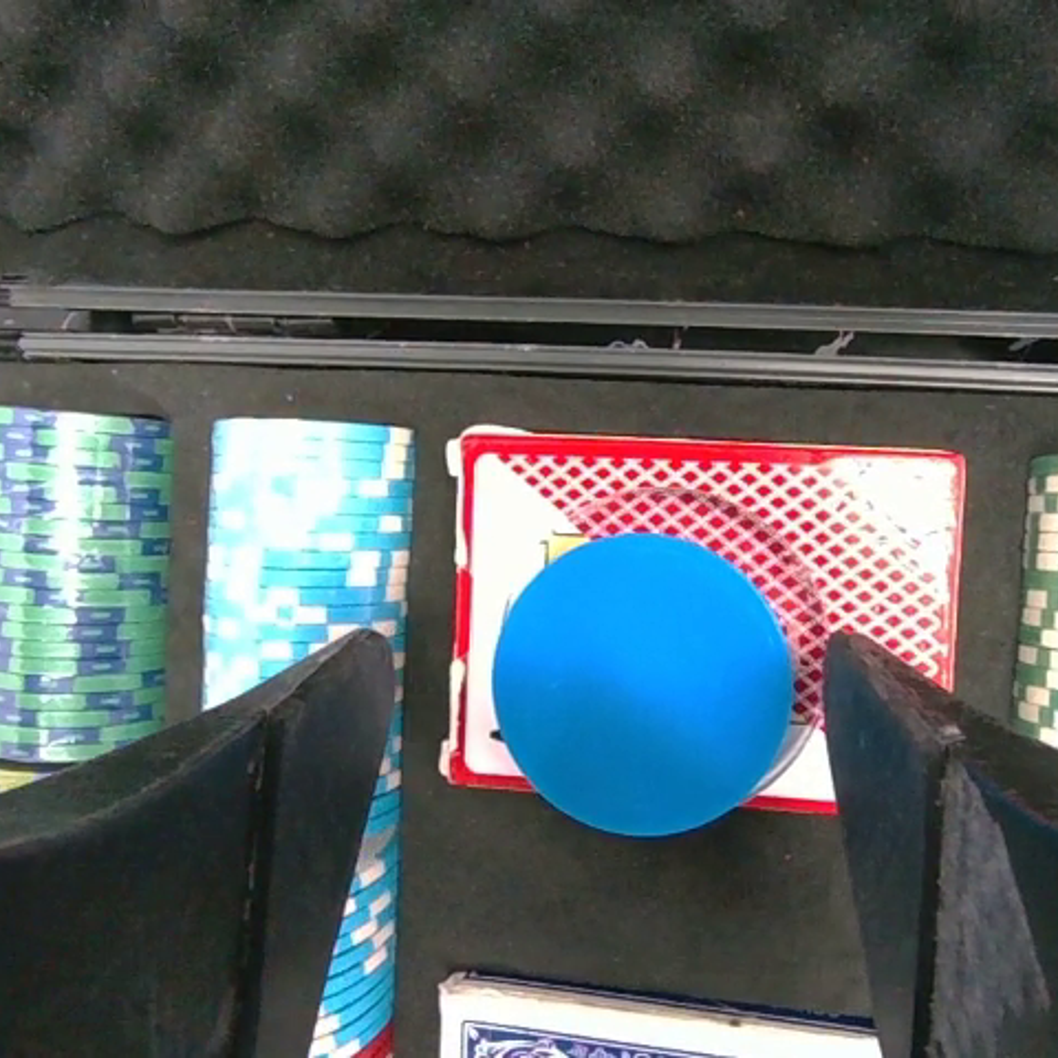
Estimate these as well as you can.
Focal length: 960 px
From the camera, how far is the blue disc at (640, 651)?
15.6 cm.
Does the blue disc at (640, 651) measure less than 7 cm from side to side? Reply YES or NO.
YES.
